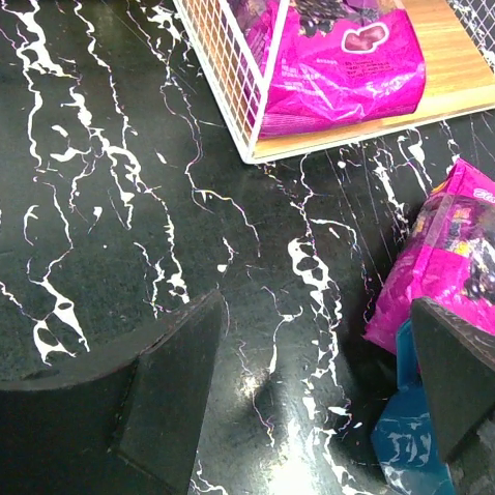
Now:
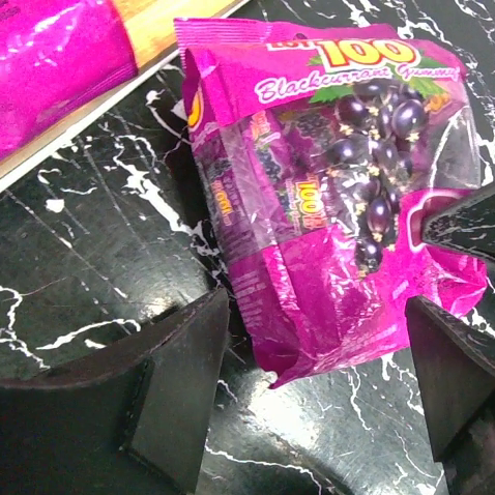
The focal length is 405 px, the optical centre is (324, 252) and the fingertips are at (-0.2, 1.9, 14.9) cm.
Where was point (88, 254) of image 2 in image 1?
[346, 191]
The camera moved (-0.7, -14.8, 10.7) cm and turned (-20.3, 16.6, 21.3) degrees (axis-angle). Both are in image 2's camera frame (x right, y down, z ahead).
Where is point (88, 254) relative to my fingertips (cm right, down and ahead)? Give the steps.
Same point in image 1: (346, 191)
Lens distortion: small
With the camera's turn undone = (346, 191) rotated by (20.3, -16.6, -21.3) degrees = (165, 45)
Shift in y = 45 - 254 = -209 px
Pixels from centre = 45 - 252 = -207 px
Depth = (focal length × move down - pixels from centre × move ahead) / shift = (405 × (-14.8) - (-207) × 10.7) / (-209) = (-5994 - (-2214.9)) / (-209) = -3779.1 / (-209) = 18.1 cm
Right of the camera ≈ -10.7 cm
Down from the camera ≈ 0.1 cm
Offset = (right, down, depth) - fingertips = (-10.7, 0.1, 18.1) - (-0.2, 1.9, 14.9) = (-10.5, -1.8, 3.2) cm
Is that point where the fingertips would close? no
